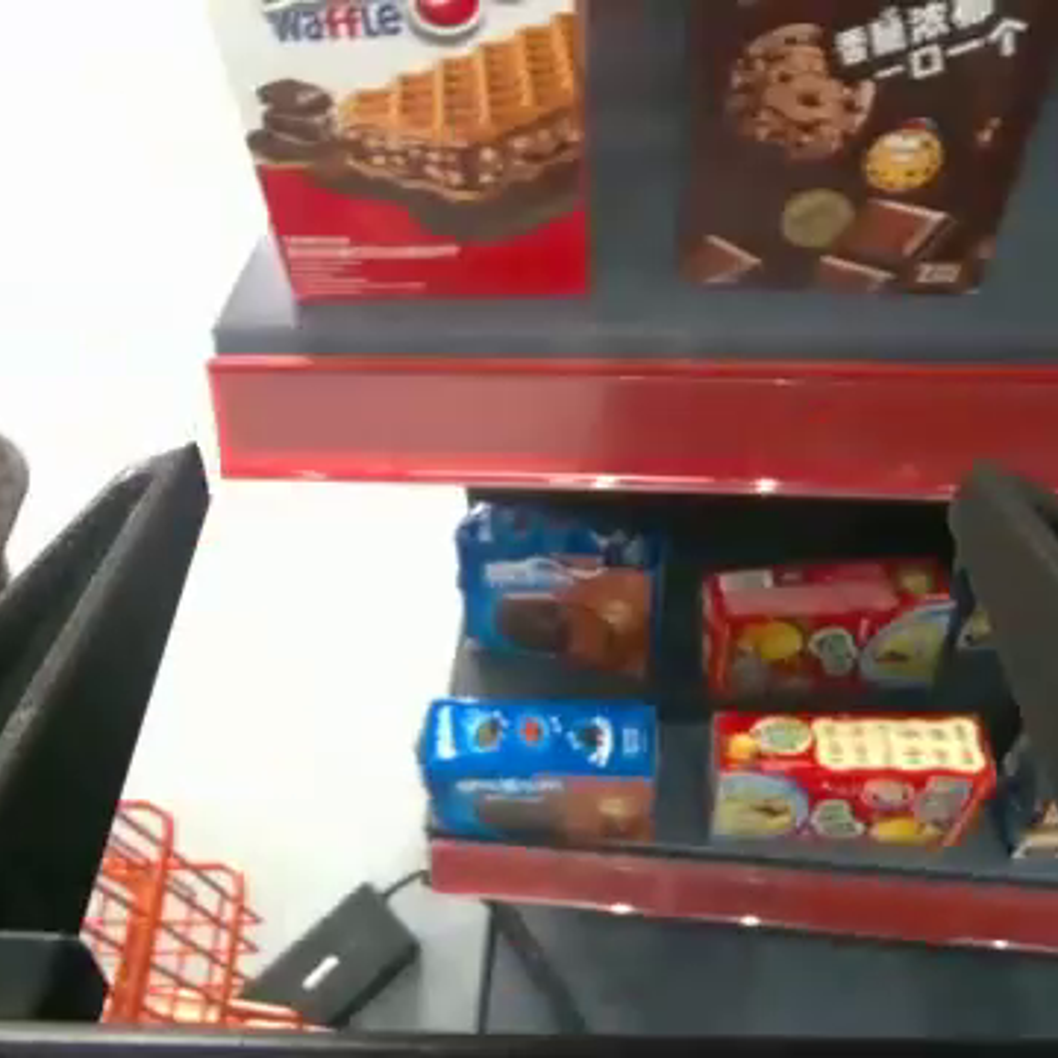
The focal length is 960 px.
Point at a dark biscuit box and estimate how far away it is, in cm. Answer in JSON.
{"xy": [865, 98], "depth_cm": 22.4}
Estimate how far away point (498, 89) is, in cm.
23.4
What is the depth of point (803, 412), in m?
0.267
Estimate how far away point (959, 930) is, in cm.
54.8
